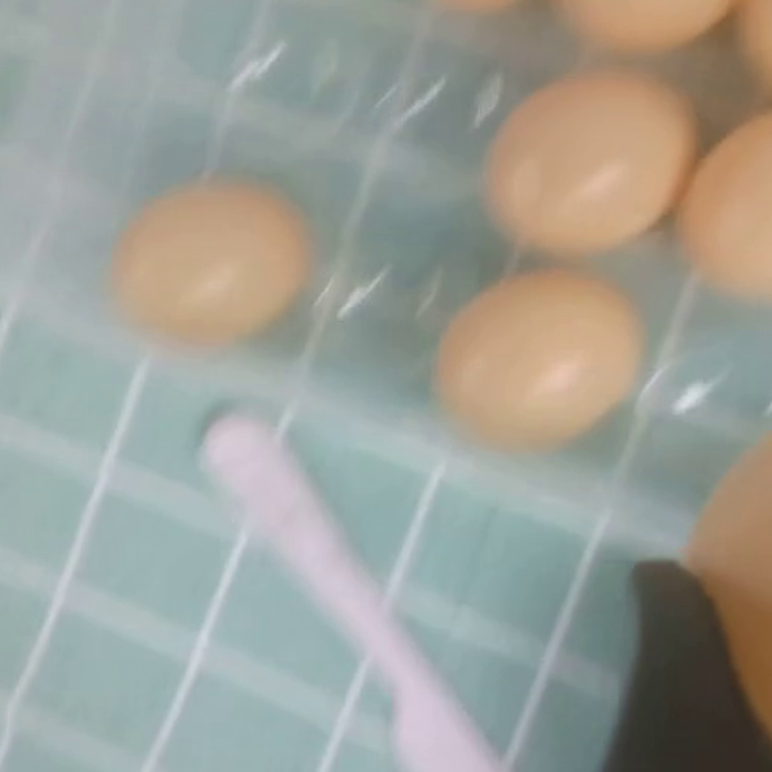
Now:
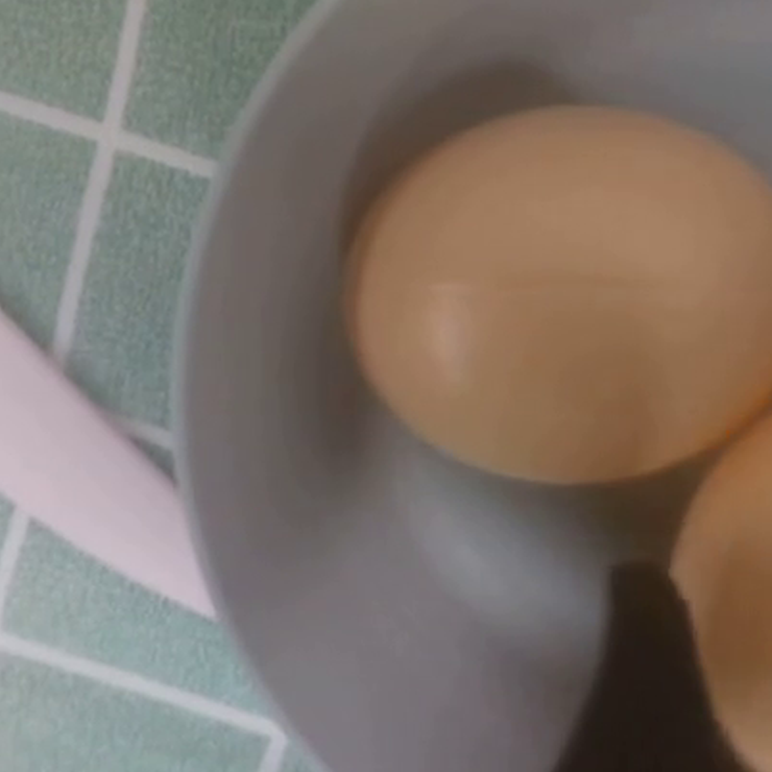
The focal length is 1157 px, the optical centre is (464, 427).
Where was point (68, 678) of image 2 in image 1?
out of view
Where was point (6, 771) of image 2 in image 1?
out of view
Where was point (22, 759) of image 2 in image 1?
out of view
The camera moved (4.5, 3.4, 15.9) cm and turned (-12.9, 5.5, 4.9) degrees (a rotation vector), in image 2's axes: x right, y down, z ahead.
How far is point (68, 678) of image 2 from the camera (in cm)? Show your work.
In image 1: out of view, so can't triangulate
Estimated depth ≈ 18.1 cm
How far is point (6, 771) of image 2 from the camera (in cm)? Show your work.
In image 1: out of view, so can't triangulate
Estimated depth ≈ 18.7 cm
